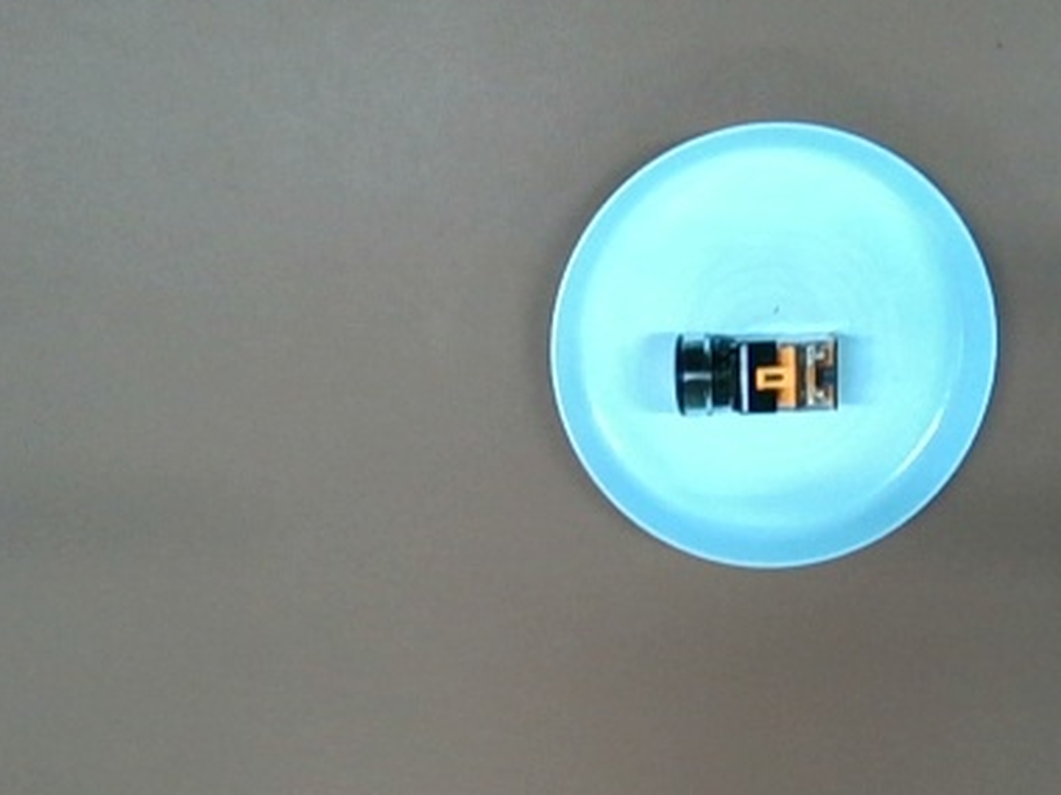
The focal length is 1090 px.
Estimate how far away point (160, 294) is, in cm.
47.6
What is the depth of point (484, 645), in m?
0.53
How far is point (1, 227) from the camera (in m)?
0.47
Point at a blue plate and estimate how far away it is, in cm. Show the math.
Location: (637, 439)
Opposite edges: (551, 345), (998, 345)
Size in the image = 998 − 551 = 447 px
Actual size ≈ 18.7 cm
Depth = focal length × actual size ÷ size in the image = 1090 × 18.7 ÷ 447 = 45.6 cm
